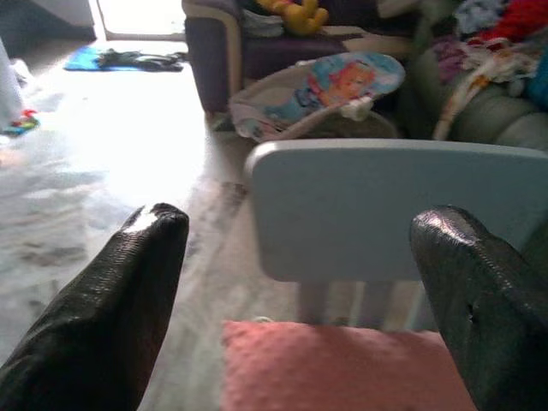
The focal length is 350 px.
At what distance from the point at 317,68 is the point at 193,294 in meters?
1.033

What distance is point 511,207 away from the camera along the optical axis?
42.0cm

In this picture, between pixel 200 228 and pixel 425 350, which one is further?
pixel 200 228

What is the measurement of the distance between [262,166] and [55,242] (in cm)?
96.8

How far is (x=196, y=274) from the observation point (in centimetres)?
100.9

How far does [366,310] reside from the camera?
0.504 meters

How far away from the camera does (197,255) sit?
1.059 m

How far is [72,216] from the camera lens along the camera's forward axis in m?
1.146

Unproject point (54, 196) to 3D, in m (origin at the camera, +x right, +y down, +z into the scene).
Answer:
(-0.782, -0.035, 1.208)

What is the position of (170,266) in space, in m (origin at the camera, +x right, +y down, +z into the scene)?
(-0.028, 0.016, 0.090)

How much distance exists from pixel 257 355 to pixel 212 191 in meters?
0.910

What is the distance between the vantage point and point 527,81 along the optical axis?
3.274ft

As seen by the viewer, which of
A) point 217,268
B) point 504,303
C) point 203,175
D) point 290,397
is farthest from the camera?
point 203,175

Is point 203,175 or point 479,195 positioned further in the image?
point 203,175

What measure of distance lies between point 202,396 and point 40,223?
2.538 feet

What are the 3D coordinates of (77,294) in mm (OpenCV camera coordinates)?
(-35, 15, 61)

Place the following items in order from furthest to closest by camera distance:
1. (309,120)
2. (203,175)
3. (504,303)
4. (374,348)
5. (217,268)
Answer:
1. (203,175)
2. (309,120)
3. (217,268)
4. (374,348)
5. (504,303)

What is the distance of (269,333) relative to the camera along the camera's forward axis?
46.1 cm

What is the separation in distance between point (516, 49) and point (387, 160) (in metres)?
1.041

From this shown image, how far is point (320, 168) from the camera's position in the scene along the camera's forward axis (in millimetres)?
377

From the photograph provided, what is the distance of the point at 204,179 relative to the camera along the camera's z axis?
1.328 meters

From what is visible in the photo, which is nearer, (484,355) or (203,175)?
(484,355)

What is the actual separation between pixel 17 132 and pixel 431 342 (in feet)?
5.681
